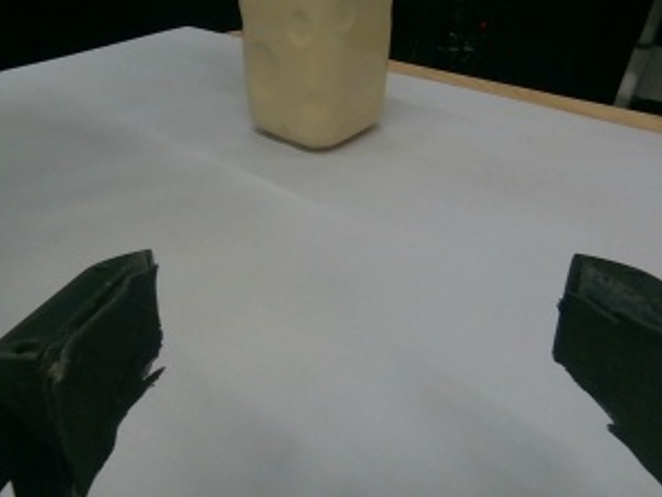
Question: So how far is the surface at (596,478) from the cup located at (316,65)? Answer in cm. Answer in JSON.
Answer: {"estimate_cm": 25.3}

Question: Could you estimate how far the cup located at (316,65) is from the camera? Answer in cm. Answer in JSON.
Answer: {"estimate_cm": 29.8}

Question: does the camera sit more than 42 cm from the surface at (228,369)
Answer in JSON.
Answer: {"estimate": false}

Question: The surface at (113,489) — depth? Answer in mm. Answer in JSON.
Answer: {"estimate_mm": 148}

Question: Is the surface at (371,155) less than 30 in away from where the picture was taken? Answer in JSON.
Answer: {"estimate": true}

